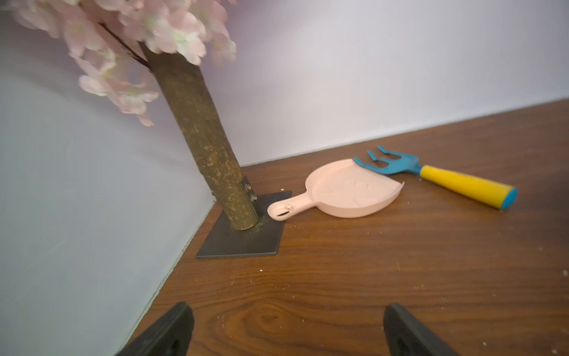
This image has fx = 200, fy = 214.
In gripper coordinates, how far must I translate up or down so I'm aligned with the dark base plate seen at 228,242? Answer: 13.0 centimeters down.
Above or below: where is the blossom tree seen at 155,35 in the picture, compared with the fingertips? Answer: Above.
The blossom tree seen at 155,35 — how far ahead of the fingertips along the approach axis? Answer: About 16.5 centimeters.
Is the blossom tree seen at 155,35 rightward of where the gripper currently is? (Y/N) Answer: N.
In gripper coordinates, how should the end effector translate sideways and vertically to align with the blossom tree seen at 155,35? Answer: 12.0 centimeters left / 12.7 centimeters up.
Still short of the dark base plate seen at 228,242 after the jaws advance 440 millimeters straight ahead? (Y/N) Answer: N.
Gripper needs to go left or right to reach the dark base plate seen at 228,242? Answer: Left.
